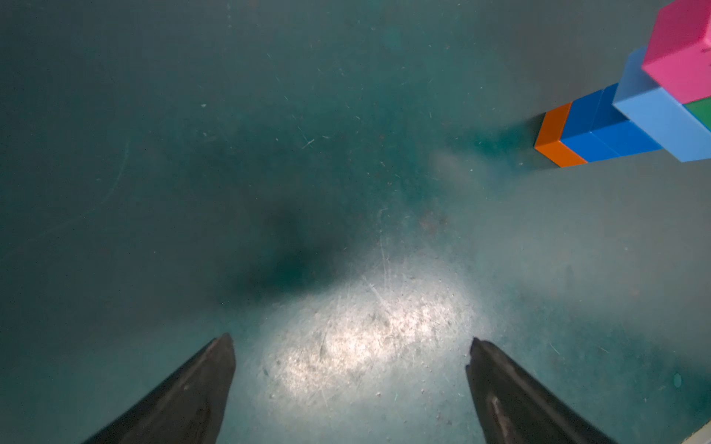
1. Which is nearest the camera out of point <436, 301> and point <163, 400>?
[A] point <163, 400>
[B] point <436, 301>
A
2. Which is nearest the camera out of point <464, 187> and point <122, 254>?
[A] point <122, 254>
[B] point <464, 187>
A
3. Which is nearest the camera out of point <464, 213> and point <214, 17>?
[A] point <464, 213>
[B] point <214, 17>
B
4. How far does point <637, 238> lie from the point of view of this shot?
[A] 48 millimetres
[B] 131 millimetres
[C] 216 millimetres
[D] 79 millimetres
C
5. Distance between point <163, 400> and point <122, 254> please
[A] 29 millimetres
[B] 97 millimetres
[C] 53 millimetres
[D] 175 millimetres
B
6. Q: distance between point <637, 238> and point <214, 17>?
[A] 355 millimetres
[B] 744 millimetres
[C] 170 millimetres
A
